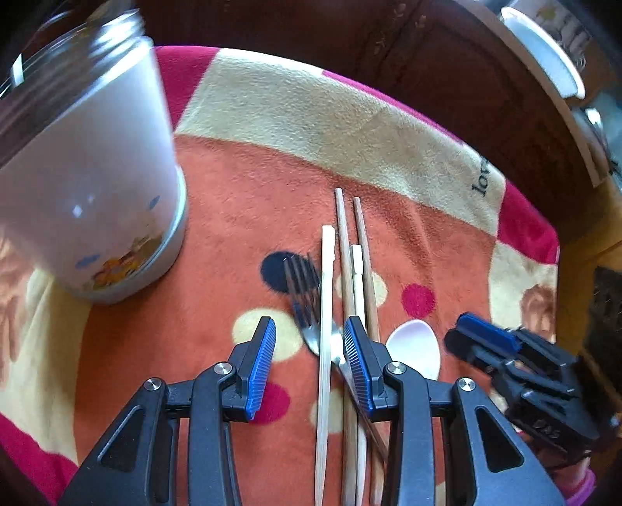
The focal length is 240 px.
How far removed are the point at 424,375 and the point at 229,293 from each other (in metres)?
0.144

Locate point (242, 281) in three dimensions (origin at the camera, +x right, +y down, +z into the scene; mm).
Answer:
(-40, 12, 138)

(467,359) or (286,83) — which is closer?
(467,359)

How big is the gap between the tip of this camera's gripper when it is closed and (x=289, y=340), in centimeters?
1.7

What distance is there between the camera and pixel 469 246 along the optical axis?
207mm

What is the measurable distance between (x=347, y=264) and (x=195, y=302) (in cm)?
9.9

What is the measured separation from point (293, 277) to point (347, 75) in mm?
545

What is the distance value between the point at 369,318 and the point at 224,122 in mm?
180

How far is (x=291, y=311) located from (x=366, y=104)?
178 millimetres

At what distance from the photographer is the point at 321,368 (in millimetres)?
132

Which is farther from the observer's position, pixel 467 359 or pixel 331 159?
pixel 331 159

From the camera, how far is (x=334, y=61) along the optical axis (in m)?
0.409

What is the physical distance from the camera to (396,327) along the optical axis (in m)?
0.159

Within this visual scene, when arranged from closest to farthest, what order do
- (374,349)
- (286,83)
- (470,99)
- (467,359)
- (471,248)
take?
(374,349) < (467,359) < (286,83) < (471,248) < (470,99)

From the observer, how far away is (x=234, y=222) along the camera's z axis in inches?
5.83

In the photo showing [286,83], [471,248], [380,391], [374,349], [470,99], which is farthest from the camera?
[470,99]

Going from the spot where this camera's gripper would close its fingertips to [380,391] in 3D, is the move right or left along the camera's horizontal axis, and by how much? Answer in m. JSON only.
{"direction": "right", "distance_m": 0.024}

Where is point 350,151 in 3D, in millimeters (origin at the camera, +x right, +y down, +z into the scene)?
(32, -90, 179)

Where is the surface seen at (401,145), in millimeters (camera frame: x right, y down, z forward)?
(80, -103, 183)

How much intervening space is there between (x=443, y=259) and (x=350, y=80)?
7.22 inches

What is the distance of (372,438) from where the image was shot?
12.1 cm

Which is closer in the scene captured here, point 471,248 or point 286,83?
point 286,83

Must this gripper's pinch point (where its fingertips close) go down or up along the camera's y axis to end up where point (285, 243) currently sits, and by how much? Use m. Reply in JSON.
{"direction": "up", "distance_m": 0.046}

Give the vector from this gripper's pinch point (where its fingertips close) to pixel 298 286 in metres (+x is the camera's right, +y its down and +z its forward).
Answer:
(-0.007, -0.020, 0.016)

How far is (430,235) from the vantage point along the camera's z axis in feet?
0.637

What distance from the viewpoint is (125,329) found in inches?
4.08

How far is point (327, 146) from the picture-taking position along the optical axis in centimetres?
17.5
